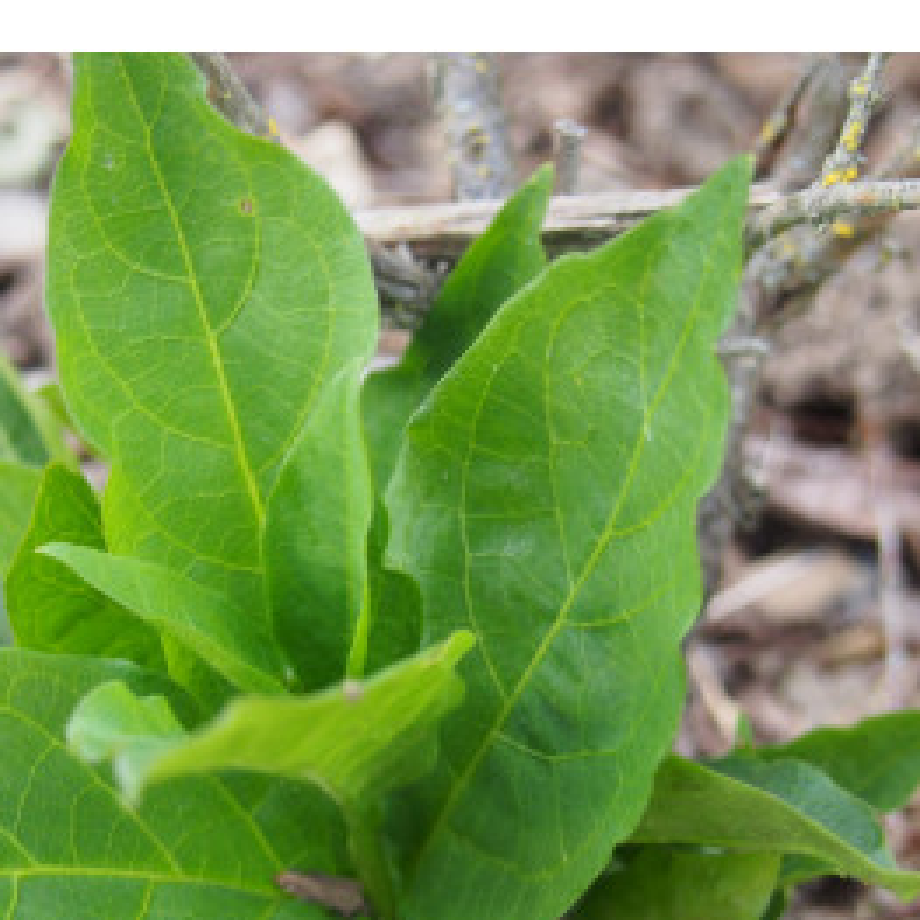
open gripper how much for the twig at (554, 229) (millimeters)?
About 5mm.

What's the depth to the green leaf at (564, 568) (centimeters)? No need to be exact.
About 28cm.

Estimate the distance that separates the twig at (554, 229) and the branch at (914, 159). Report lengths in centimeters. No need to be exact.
About 5cm.

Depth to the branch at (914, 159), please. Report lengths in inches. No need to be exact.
About 13in.

